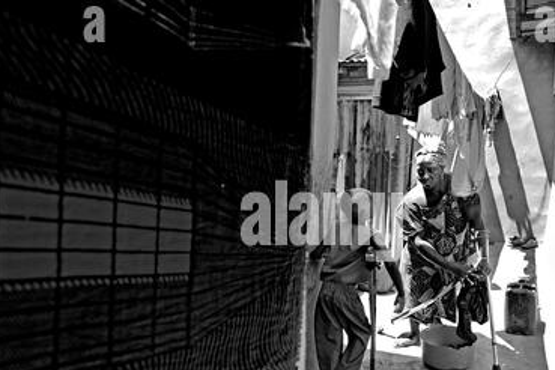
What is the distance between the camera and the plastic bucket at pixel [445, 349]?
a: 6.55 m b: 3.71 m c: 11.55 m
b
Q: distance between the woman standing at pixel [438, 239] and the walking stick at pixel [372, 313]?
a: 1.23 m b: 0.36 m c: 0.81 m d: 0.54 m
c
Let me know the depth of the walking stick at pixel [372, 313].
a: 3.51 m b: 0.88 m c: 1.76 m d: 0.44 m
a
Is the woman standing at pixel [438, 239] more in the foreground than pixel [106, 214]?
a: Yes b: No
b
